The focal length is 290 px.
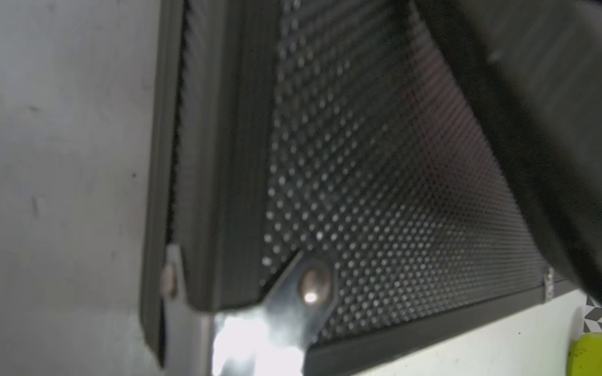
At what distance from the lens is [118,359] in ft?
0.269

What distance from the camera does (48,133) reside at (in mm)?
71

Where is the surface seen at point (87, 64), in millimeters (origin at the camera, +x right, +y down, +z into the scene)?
(-56, -30, 76)

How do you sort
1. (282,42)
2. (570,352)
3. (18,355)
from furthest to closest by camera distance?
1. (570,352)
2. (18,355)
3. (282,42)

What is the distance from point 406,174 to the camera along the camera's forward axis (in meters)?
0.067

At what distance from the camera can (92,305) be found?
0.078 metres

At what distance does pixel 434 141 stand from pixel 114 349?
105mm

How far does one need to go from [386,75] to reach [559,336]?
54.5cm

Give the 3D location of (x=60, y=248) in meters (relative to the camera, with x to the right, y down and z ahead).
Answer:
(-0.063, 0.015, 0.074)

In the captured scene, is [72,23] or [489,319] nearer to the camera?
[72,23]

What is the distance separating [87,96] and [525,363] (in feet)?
1.478

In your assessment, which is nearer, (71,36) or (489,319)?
(71,36)

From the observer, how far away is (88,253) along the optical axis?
3.05 inches

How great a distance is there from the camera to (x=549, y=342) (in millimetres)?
377

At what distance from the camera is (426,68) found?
0.072 metres

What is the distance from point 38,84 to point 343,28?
0.074 meters

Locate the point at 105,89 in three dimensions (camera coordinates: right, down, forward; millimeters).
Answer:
(-53, -25, 78)

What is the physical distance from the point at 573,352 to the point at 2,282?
650mm

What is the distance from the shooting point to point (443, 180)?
7.7cm

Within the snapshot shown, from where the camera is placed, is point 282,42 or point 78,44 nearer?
point 282,42

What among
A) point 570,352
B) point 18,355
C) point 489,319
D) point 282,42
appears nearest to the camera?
point 282,42

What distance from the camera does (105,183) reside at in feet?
0.261
